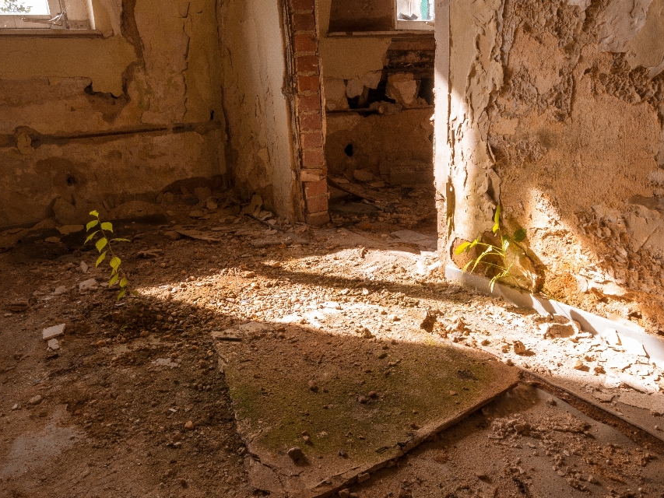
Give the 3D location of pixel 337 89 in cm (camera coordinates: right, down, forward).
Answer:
(5, -158, 534)

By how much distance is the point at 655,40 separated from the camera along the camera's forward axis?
6.03 feet

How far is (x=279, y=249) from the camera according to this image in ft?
12.2

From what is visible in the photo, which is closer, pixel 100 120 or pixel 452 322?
pixel 452 322

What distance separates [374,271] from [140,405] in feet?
5.24

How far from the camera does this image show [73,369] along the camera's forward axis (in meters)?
2.25

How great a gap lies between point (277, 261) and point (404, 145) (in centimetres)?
281

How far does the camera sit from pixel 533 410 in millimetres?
1867

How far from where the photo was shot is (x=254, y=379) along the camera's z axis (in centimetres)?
205

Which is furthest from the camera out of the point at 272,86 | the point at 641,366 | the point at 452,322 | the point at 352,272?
the point at 272,86

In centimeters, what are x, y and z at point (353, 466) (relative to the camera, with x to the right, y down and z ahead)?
(6, 65, 160)

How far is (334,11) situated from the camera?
5223mm

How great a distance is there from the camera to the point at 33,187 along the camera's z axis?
414cm

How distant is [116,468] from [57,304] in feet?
5.05

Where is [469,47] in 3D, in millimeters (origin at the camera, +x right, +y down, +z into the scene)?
(640, -939, 2504)

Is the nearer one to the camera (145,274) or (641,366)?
(641,366)

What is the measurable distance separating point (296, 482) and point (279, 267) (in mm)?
1914

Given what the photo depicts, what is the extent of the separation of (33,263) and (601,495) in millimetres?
3559

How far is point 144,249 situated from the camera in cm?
382

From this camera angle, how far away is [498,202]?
2587mm

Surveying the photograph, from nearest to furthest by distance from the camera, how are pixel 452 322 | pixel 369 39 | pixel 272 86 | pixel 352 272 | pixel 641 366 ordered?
1. pixel 641 366
2. pixel 452 322
3. pixel 352 272
4. pixel 272 86
5. pixel 369 39

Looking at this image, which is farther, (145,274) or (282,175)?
(282,175)

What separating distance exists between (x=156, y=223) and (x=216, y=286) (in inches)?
64.6
